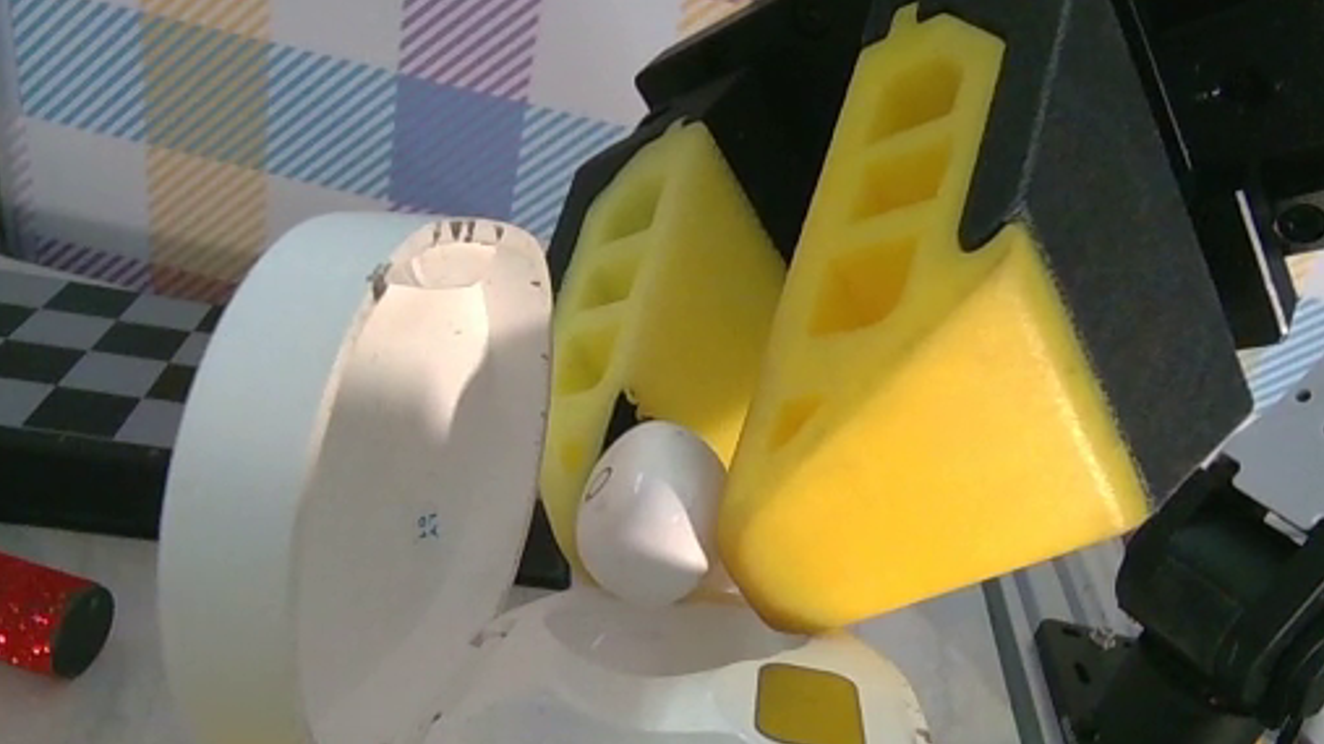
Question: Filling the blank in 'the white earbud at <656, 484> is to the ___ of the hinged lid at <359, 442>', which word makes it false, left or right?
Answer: left

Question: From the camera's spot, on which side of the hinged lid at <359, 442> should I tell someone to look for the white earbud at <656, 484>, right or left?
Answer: right

